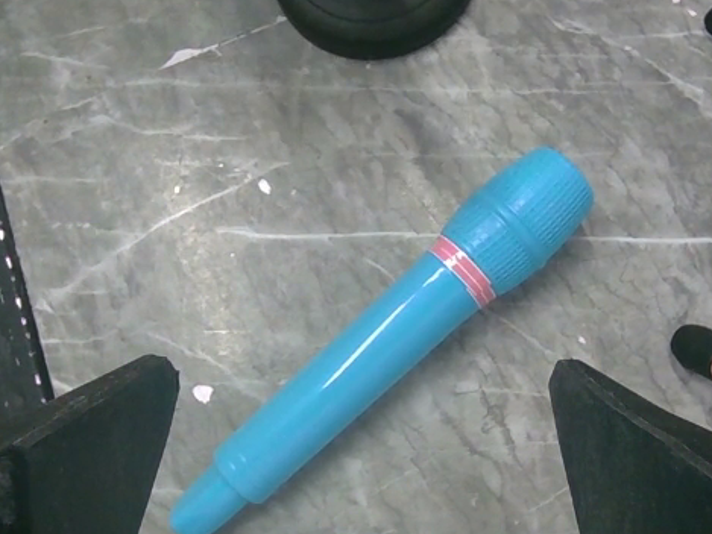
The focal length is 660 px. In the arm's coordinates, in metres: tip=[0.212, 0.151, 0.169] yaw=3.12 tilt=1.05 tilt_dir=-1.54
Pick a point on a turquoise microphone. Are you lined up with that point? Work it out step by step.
Turquoise microphone: pixel (395, 334)
Spot straight below the gripper: (405, 395)
Offset right in the image ≈ -0.002 m
Offset up in the image ≈ 0.024 m
Image right, in the arm's axes = (cos(yaw), sin(yaw)) = (cos(3.12), sin(3.12)) = (-1.000, 0.022)
Image up, in the arm's axes = (-sin(yaw), cos(yaw)) = (-0.022, -1.000)
Move = offset right × image right + offset up × image up = -0.002 × (-1.000, 0.022) + 0.024 × (-0.022, -1.000) = (0.001, -0.024) m
Goal = tip + move = (0.212, 0.151) + (0.001, -0.024) = (0.213, 0.127) m
Distance to move = √(0.001² + (-0.024)²) = 0.024 m
Lined up (within 0.02 m)? 0.024 ≥ 0.02, so no
